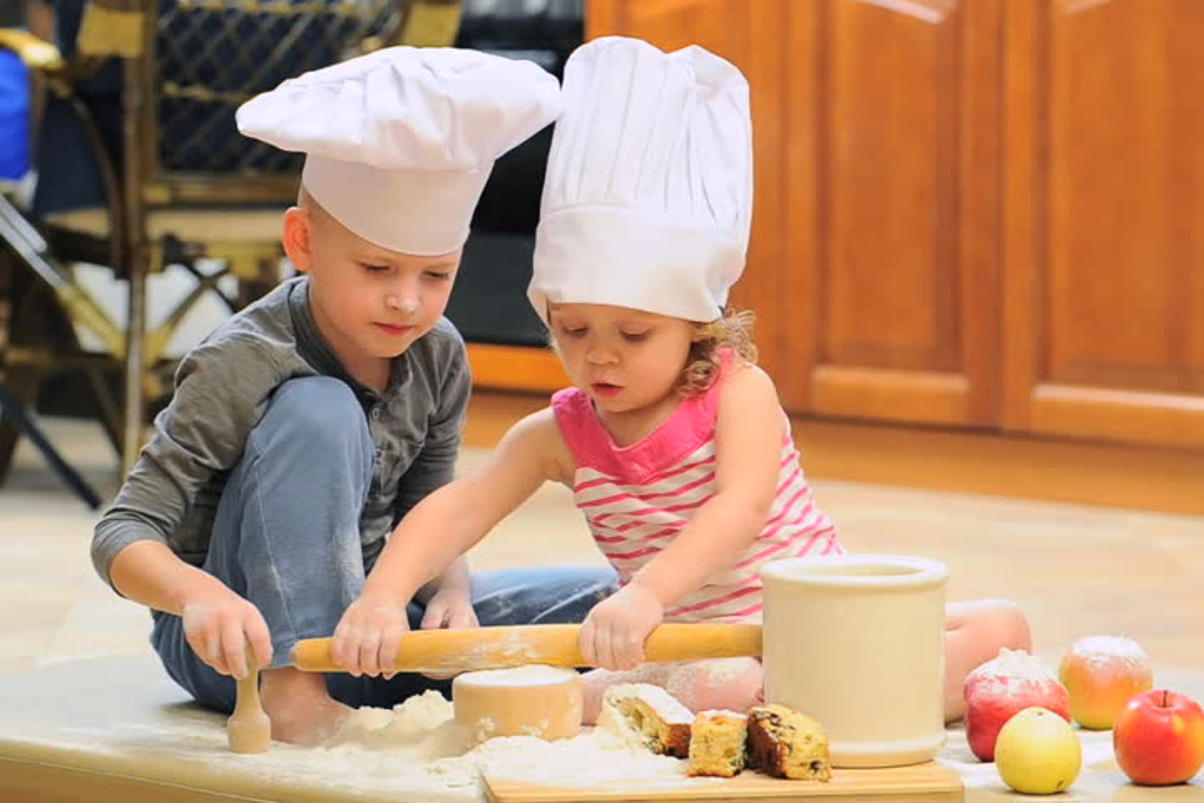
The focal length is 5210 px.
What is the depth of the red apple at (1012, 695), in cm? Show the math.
Opposite edges: (966, 739), (1065, 687)
True size ~ 9.1 cm
Apparent size = sqrt((1065 - 966)**2 + (739 - 687)**2) = 112 px
Depth = focal length * true size / apparent size = 5210 * 9.1 / 112 = 423.3 cm
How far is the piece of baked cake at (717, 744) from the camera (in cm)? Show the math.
Opposite edges: (718, 710), (718, 777)
True size ~ 5.3 cm
Apparent size = 777 - 710 = 67 px
Depth = focal length * true size / apparent size = 5210 * 5.3 / 67 = 412.1 cm
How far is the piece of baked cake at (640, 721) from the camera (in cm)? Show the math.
Opposite edges: (603, 697), (690, 738)
True size ~ 7.7 cm
Apparent size = sqrt((690 - 603)**2 + (738 - 697)**2) = 96 px
Depth = focal length * true size / apparent size = 5210 * 7.7 / 96 = 417.9 cm
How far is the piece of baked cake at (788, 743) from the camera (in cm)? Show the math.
Opposite edges: (747, 741), (827, 741)
True size ~ 6.3 cm
Apparent size = 827 - 747 = 80 px
Depth = focal length * true size / apparent size = 5210 * 6.3 / 80 = 410.3 cm
